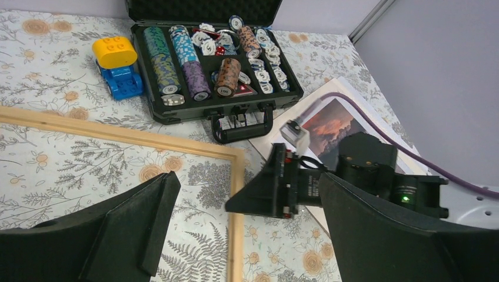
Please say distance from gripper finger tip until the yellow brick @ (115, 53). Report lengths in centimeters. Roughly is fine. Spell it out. Thirty-nine centimetres
